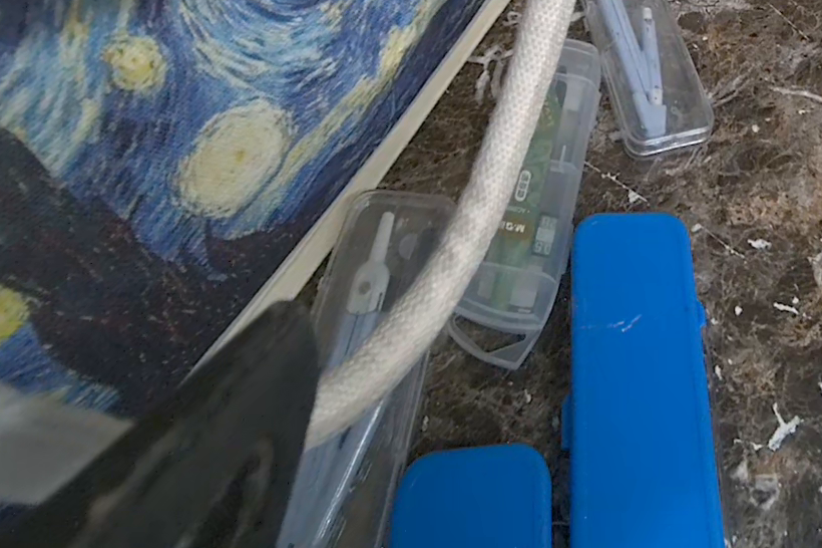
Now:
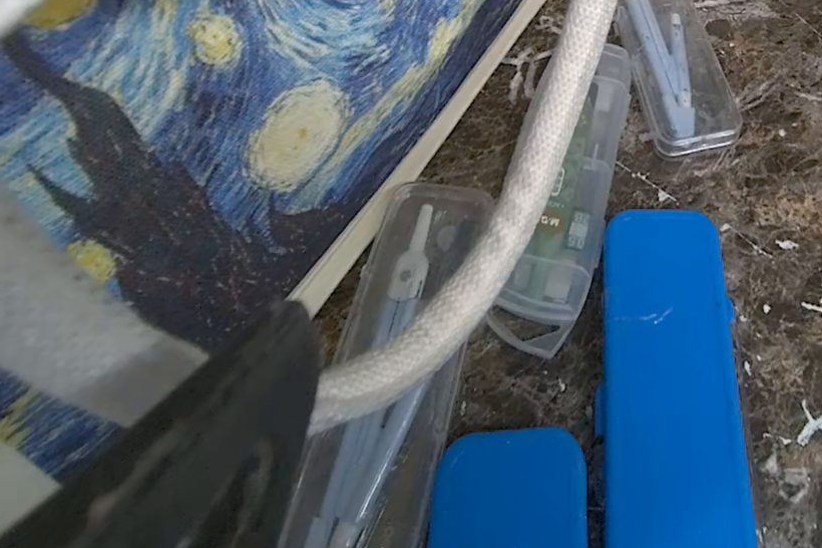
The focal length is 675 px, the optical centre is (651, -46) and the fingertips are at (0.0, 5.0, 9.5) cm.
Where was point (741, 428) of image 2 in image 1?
[711, 434]
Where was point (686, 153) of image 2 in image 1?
[657, 151]
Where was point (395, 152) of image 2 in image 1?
[347, 165]
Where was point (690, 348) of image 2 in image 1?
[659, 354]
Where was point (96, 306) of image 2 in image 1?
out of view
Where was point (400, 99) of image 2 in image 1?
[350, 113]
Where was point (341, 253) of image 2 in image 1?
[290, 274]
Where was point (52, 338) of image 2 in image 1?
out of view
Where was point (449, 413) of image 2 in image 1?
[410, 429]
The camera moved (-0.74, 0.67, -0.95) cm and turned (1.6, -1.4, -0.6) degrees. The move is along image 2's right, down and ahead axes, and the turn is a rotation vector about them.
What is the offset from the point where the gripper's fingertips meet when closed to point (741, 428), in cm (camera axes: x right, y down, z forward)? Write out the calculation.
Same point in image 1: (711, 434)
Lens distortion: small
Without the rotation = (711, 434) rotated by (-1.6, 1.4, 0.6) degrees = (724, 465)
Shift in y = 465 - 428 = 37 px
Pixels from centre = 465 - (-46) = 511 px
Depth = (focal length · move down - pixels from centre · move ahead) / shift = (675 · 0.67 - 511 · (-0.95)) / 37 = (452.25 - (-485.45)) / 37 = 937.7 / 37 = 25.3 cm
Right of the camera ≈ 3.4 cm
Down from the camera ≈ 16.6 cm
From the fingertips = (right, down, depth) - fingertips = (3.4, 16.6, 25.3) - (0.0, 5.0, 9.5) = (3.4, 11.6, 15.8) cm
Between the fingers? no
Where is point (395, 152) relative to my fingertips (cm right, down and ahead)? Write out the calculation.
Same point in image 1: (347, 165)
Lens distortion: small
Without the rotation = (347, 165) rotated by (-1.6, 1.4, 0.6) degrees = (362, 180)
Shift in x = 362 - 395 = -33 px
Pixels from centre = 362 - 651 = -289 px
Depth = (focal length · move right - pixels from centre · move ahead) / shift = (675 · (-0.74) - (-289) · (-0.95)) / (-33) = (-499.5 - 274.55) / (-33) = -774.05 / (-33) = 23.5 cm
Right of the camera ≈ -8.9 cm
Down from the camera ≈ 6.4 cm
From the fingertips = (right, down, depth) - fingertips = (-8.9, 6.4, 23.5) - (0.0, 5.0, 9.5) = (-8.9, 1.4, 14.0) cm
Between the fingers? no
